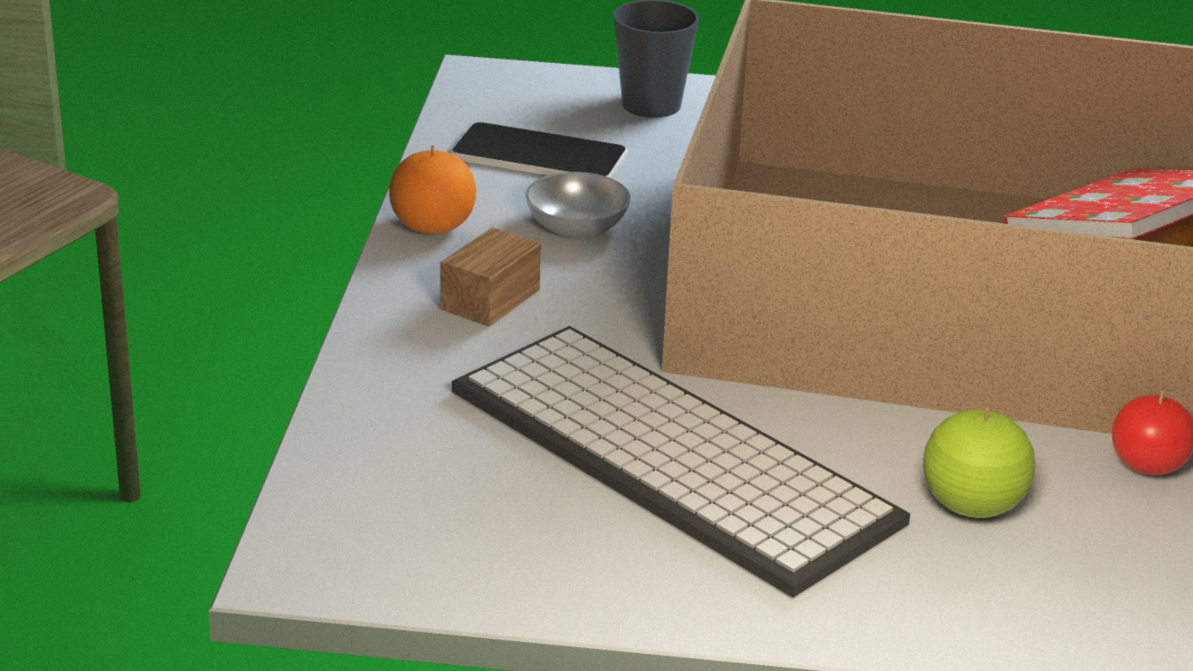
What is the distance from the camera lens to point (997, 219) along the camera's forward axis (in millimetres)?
2017

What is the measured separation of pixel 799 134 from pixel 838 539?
62.3cm

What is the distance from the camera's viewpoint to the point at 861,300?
1.700 meters

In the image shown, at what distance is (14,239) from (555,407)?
115.4 centimetres

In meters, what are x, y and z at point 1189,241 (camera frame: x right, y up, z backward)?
(0.520, 0.083, -1.909)

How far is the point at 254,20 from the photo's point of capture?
438.4cm

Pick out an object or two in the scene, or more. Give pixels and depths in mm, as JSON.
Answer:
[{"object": "cup", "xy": [654, 54], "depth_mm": 2142}, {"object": "bowl", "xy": [578, 203], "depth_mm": 2004}]

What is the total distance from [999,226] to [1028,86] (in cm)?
39.9

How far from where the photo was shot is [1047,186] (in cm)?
205.0

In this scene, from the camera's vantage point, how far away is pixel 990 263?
5.453 feet

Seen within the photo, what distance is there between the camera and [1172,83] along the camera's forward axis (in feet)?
6.479

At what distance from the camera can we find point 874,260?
1.681 m

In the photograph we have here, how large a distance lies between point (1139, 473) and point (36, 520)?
5.579 ft

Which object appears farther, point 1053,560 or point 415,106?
point 415,106

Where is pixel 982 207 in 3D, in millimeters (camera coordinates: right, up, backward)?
(362, 120, -2037)

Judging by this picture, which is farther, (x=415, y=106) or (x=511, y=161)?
(x=415, y=106)

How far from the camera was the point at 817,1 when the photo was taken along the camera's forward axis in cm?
457.9

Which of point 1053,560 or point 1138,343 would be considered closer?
point 1053,560
